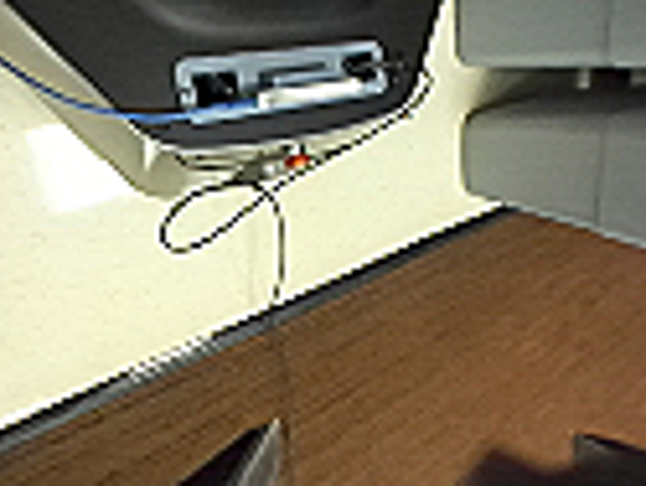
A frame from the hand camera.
**What's the camera depth reading for the grey seat at (638, 137)?**
757 mm

**Compute the depth of the spot at (379, 235) in camera coordinates.**
1028 mm

**What is the distance between the spot at (276, 416) and the grey seat at (638, 137), measured point to point?**
847 mm

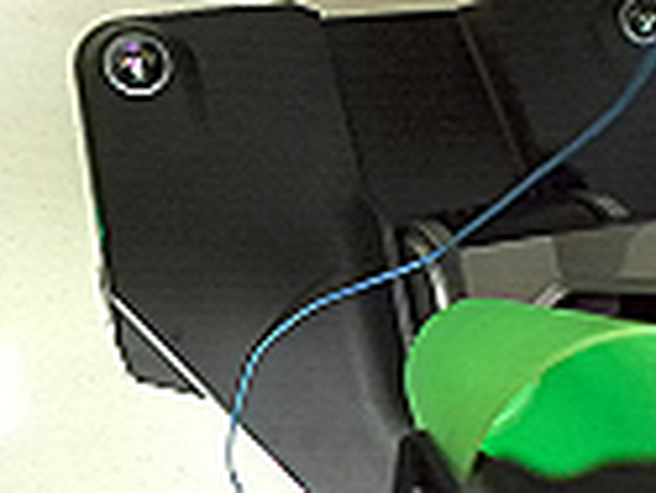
**What's the camera depth reading for the green bowl at (590, 395)?**
167 mm

**Compute the depth of the spot at (490, 359) in camera coordinates.**
134 mm

**What is the distance between the spot at (265, 395) and the green bowl at (590, 395), measured point to point?**
258 mm

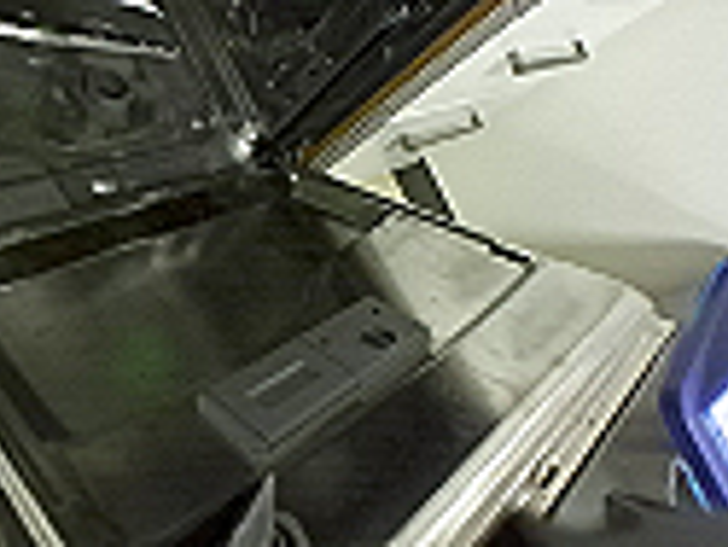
**What's the camera depth reading for the grey detergent box at (311, 363)?**
377 mm

**Compute the depth of the spot at (556, 392) in camera coordinates.**
382 mm

**What is the distance between the grey detergent box at (311, 363) and the spot at (608, 352), measured point to point?**
260 mm

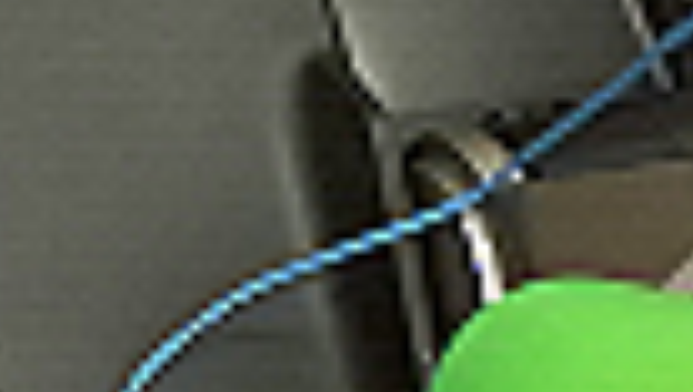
**What's the camera depth reading for the spot at (617, 55)?**
504 mm

**Compute the depth of the spot at (35, 226) in camera coordinates.**
386 mm

**What is the distance between the spot at (205, 366) and the spot at (35, 226), measured point to point?**
95 mm

